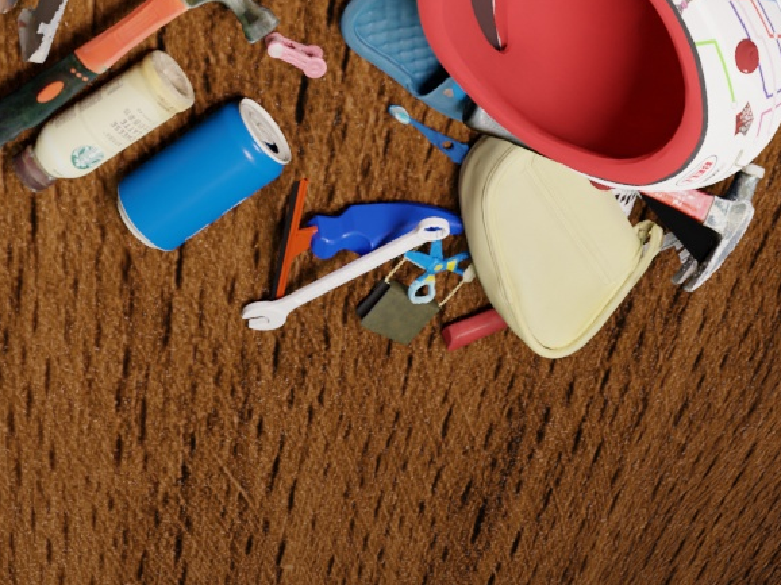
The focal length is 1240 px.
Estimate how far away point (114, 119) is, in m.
1.033
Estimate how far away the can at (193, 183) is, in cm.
110.6
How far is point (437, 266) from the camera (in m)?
1.241
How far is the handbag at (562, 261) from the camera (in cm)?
121.5
